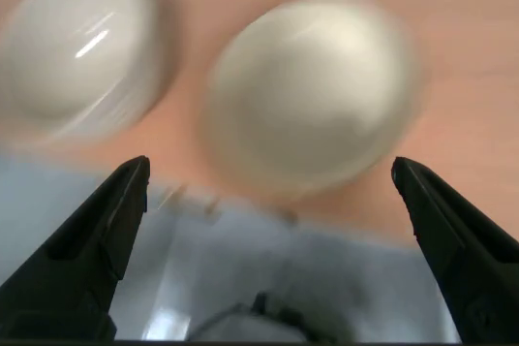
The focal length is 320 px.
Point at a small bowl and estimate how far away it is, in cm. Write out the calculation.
Pixel: (314, 87)
Edges: (216, 165), (399, 29)
Size in pixels = √((399 - 216)² + (165 - 29)²) = 228 px
Real size ≈ 16.9 cm
Distance from the camera = focal length × real size / size in pixels = 320 × 16.9 / 228 = 23.7 cm
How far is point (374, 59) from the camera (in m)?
0.228
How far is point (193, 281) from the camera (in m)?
1.042
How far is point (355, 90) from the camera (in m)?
0.229
